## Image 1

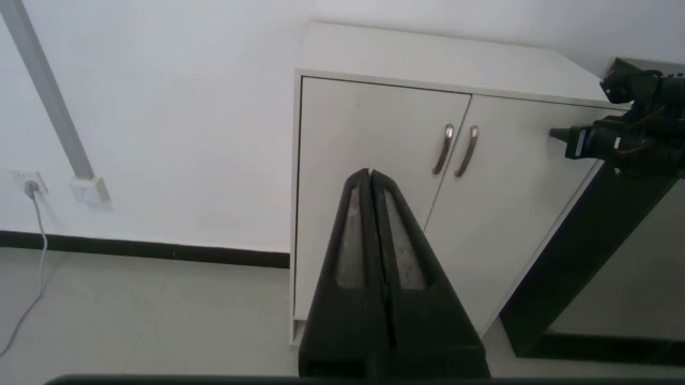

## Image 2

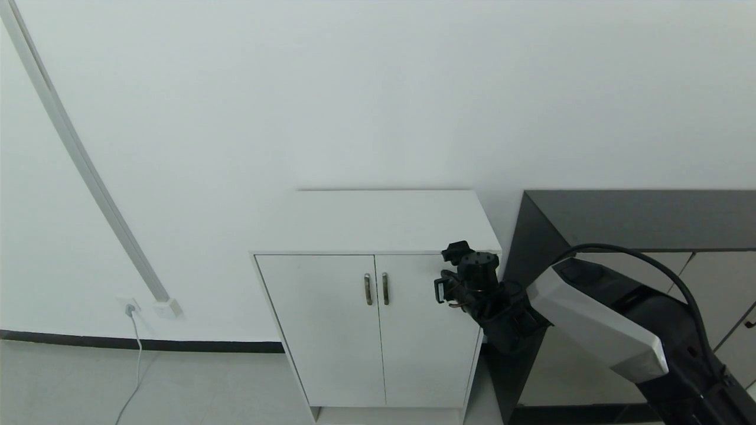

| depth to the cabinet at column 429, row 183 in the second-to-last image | 593 mm. |
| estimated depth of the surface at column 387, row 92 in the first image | 488 mm. |
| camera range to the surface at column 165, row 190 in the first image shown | 945 mm. |
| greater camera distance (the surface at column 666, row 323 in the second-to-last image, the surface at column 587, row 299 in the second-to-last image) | The surface at column 666, row 323 in the second-to-last image. |
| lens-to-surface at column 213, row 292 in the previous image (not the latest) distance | 1042 mm. |
